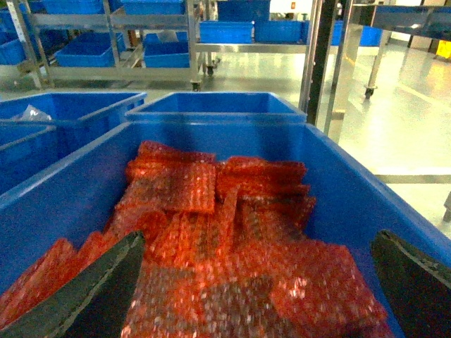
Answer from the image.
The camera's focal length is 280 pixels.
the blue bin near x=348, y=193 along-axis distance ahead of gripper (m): 0.195
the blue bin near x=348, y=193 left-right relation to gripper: right
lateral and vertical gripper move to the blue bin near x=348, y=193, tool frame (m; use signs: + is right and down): 0.123, 0.110
